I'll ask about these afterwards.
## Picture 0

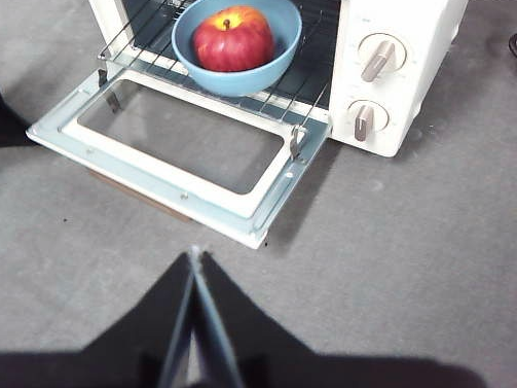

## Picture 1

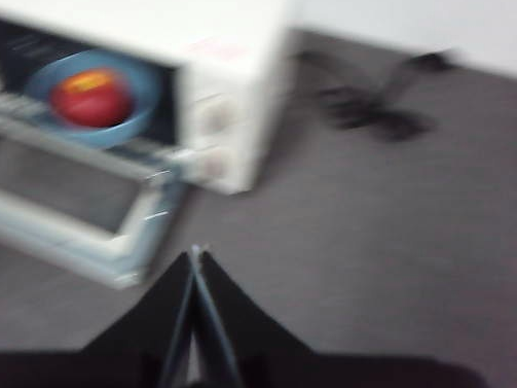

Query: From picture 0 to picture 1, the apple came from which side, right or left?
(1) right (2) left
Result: 1
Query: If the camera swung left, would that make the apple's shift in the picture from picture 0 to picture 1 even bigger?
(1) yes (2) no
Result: 2
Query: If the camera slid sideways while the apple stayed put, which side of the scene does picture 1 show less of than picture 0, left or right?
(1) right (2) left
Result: 2
